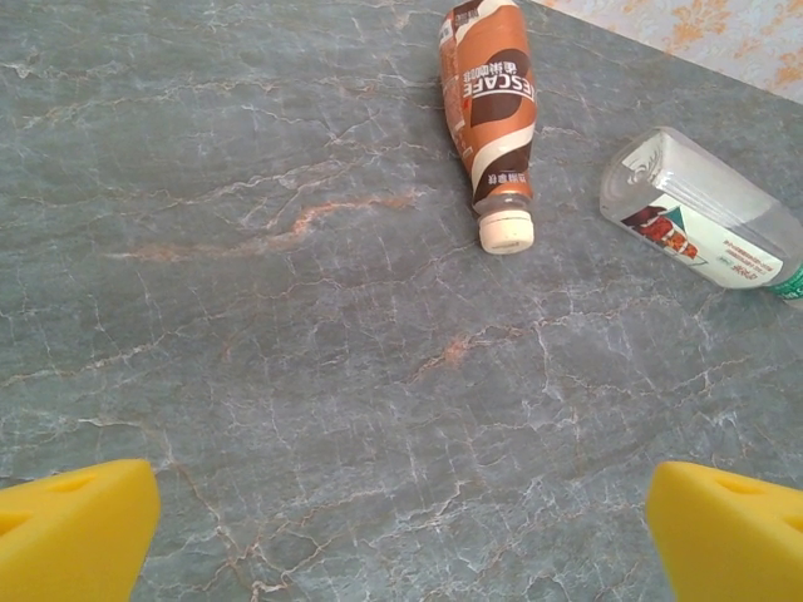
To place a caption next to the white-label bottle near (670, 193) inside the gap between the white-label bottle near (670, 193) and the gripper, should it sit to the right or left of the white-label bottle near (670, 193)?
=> Left.
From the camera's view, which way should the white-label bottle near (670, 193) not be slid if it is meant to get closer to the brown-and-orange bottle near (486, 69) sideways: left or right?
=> Right.
